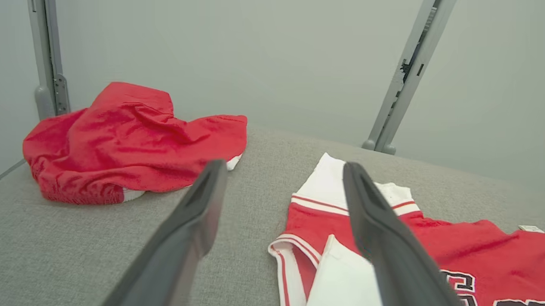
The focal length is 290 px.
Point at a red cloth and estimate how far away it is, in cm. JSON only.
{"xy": [107, 148], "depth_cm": 31.3}
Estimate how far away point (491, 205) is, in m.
0.45
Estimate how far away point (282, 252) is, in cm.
28.1
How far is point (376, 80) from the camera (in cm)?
85.6
